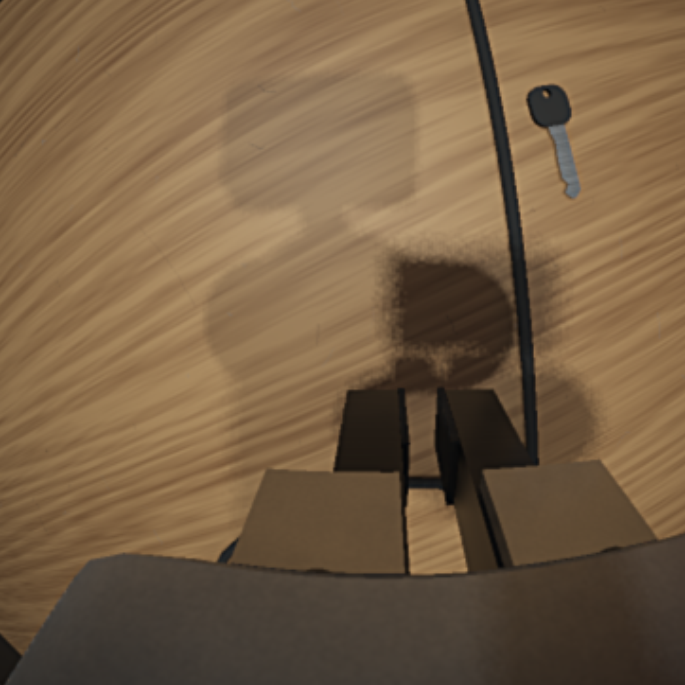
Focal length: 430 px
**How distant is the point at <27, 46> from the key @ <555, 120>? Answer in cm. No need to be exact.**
roughly 28 cm

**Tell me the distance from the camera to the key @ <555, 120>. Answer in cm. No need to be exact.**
roughly 14 cm

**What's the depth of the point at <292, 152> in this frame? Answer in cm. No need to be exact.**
roughly 16 cm

